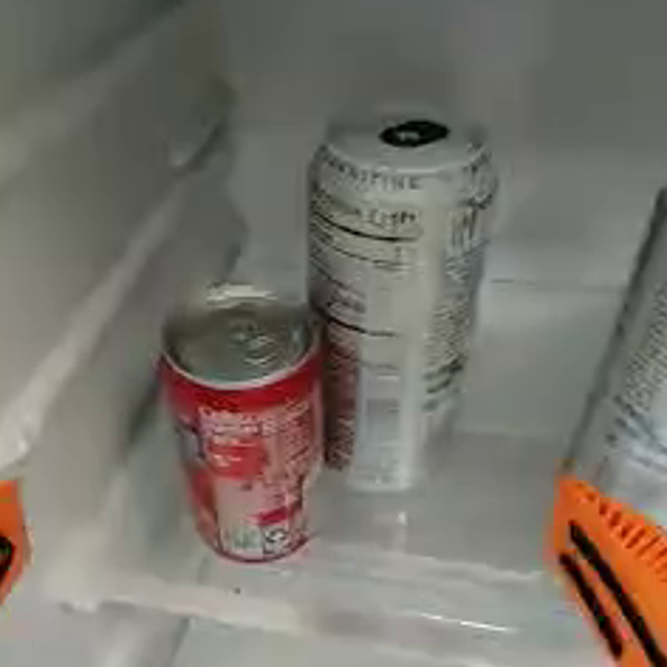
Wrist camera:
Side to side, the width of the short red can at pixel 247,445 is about 5.1 cm.
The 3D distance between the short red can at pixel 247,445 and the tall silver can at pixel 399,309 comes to 7.1 cm.
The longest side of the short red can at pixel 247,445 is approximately 11.2 cm.
